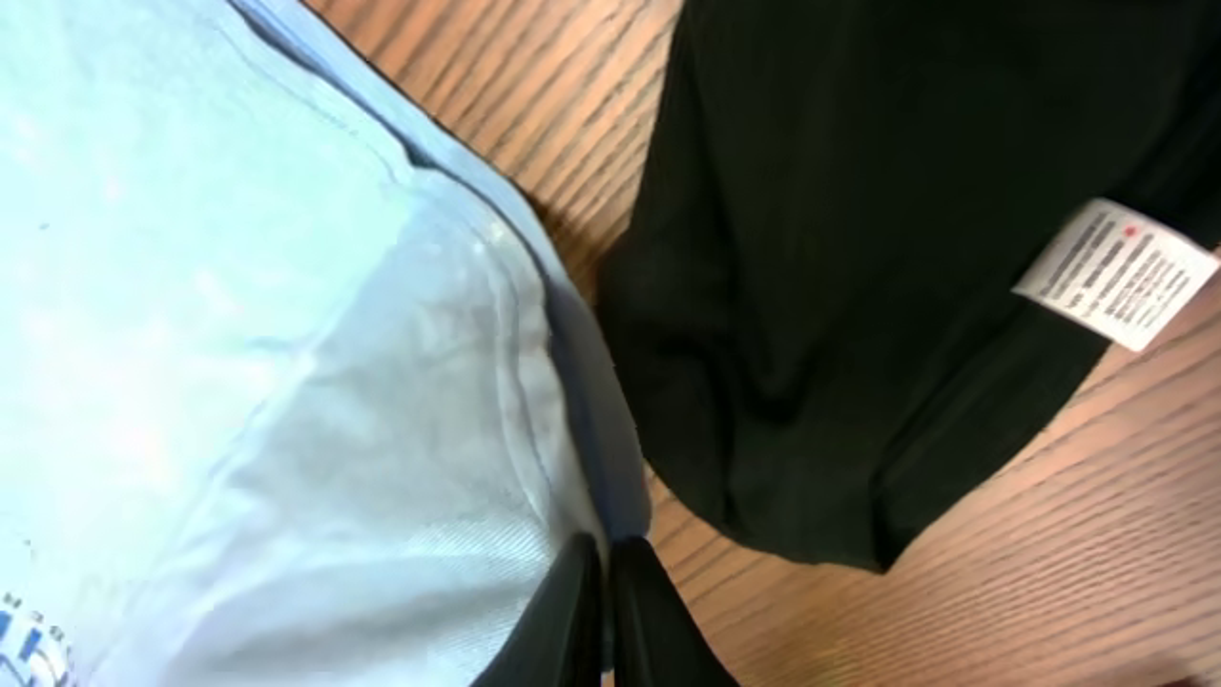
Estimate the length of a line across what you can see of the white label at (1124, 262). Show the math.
True span ≈ 2.8 cm
Opposite edges: (1091, 329), (1148, 217)
Span in pixels = √((1148 − 1091)² + (329 − 217)²) = 126 px
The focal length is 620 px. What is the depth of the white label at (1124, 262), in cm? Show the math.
Distance = focal length × true span ÷ span in pixels = 620 × 2.8 ÷ 126 = 13.8 cm
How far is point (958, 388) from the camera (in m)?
0.16
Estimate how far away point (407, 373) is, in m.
0.20
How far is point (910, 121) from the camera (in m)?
0.13
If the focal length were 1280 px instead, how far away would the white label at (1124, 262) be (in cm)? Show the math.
Distance = focal length × true span ÷ span in pixels = 1280 × 2.8 ÷ 126 = 28.4 cm
